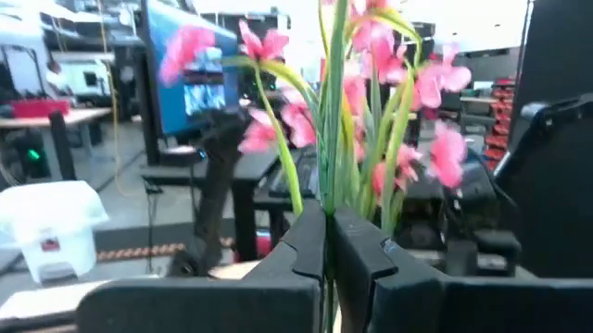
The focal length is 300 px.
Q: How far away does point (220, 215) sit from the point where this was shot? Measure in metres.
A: 0.52
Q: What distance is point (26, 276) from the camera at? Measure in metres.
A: 2.05
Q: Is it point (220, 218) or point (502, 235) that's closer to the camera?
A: point (502, 235)
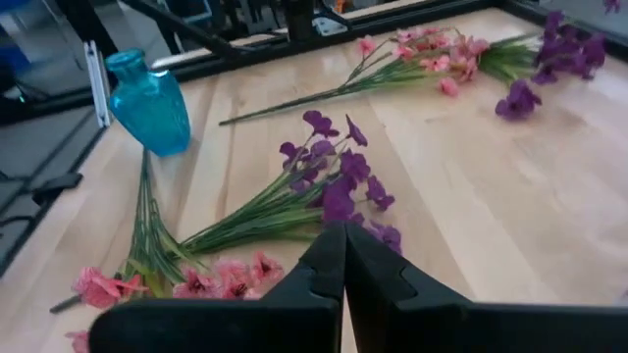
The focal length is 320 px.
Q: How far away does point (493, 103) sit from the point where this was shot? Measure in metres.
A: 0.37
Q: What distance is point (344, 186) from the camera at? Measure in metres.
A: 0.27
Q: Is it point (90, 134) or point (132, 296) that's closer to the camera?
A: point (132, 296)
